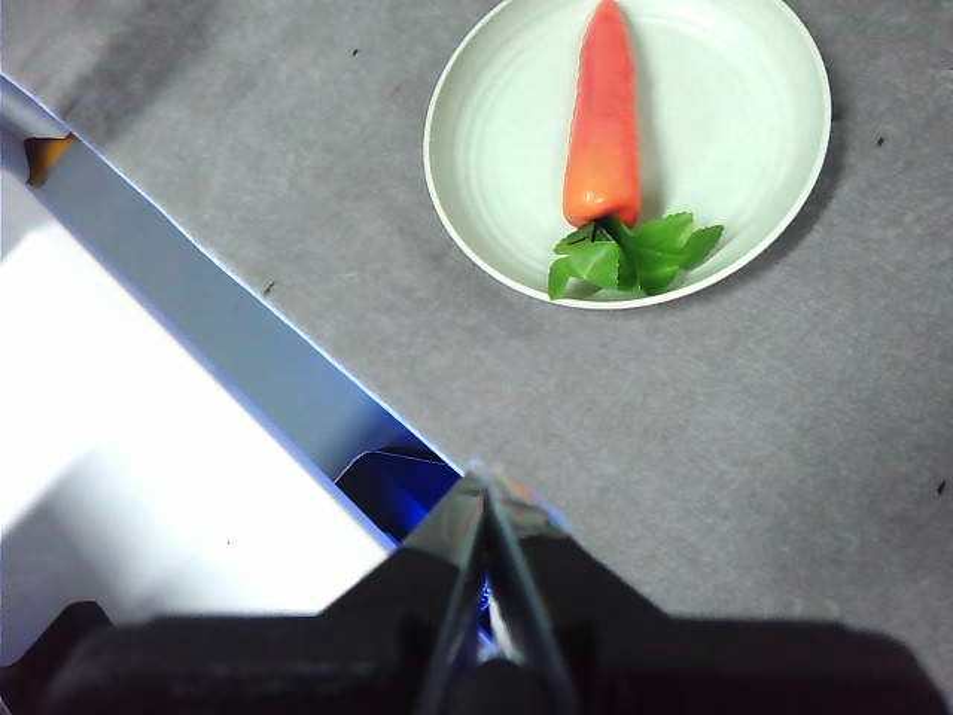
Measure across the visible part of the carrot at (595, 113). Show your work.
Physical size ≈ 3.1 cm
Endpoints: (574, 113), (636, 113)
Apparent size = 636 - 574 = 62 px
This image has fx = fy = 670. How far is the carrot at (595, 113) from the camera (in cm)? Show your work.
Distance from the camera = focal length · physical size / apparent size = 670 · 3.1 / 62 = 33.5 cm
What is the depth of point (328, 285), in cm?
37.9
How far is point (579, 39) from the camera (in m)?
0.380
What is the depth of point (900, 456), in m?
0.290
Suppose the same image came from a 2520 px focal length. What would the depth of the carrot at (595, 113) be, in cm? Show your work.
Distance from the camera = focal length · physical size / apparent size = 2520 · 3.1 / 62 = 126.0 cm
